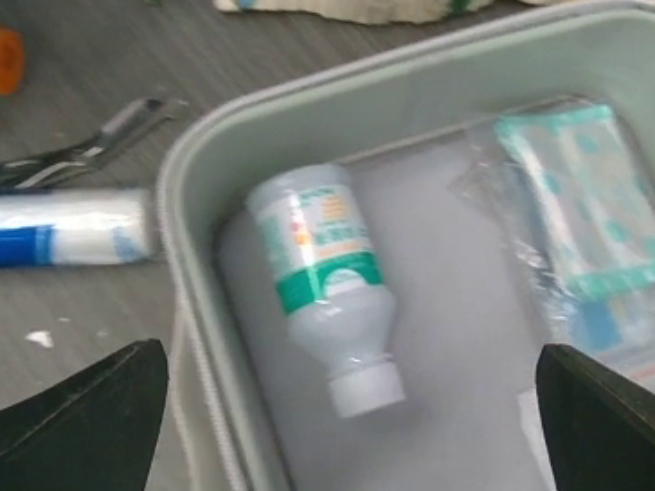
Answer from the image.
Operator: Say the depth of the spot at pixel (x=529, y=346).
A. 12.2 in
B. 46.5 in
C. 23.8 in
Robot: A
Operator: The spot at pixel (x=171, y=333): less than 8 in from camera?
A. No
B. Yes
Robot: A
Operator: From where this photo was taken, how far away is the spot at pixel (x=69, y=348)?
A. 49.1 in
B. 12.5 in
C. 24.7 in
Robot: B
